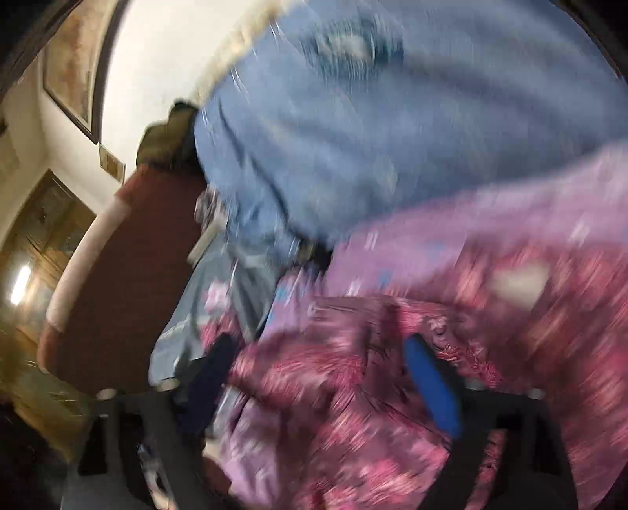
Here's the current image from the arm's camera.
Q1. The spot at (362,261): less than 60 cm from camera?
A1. yes

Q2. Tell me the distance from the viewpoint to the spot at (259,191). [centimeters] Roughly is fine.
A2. 50 cm

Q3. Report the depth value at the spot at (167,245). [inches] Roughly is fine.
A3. 26 in

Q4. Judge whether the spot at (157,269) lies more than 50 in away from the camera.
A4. no

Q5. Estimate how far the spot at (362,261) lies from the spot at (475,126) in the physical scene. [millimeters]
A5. 283 mm

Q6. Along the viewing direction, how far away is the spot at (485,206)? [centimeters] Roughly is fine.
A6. 26 cm

